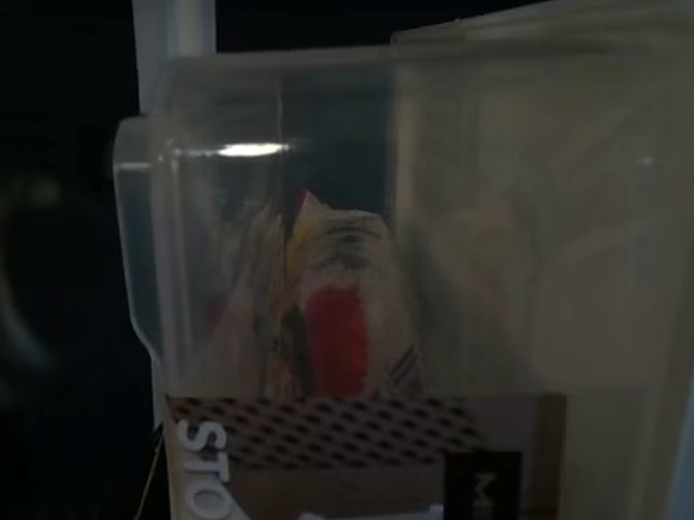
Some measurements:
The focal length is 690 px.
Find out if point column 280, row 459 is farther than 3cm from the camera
Yes
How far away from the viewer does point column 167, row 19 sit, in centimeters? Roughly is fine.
60cm.
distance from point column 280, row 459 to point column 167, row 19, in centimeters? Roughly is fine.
About 60cm apart.
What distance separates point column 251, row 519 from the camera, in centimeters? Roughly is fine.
Roughly 7cm from the viewpoint.
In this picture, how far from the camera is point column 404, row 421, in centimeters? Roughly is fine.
The camera is 7cm from point column 404, row 421.
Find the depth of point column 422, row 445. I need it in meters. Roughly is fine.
Maybe 0.07m.
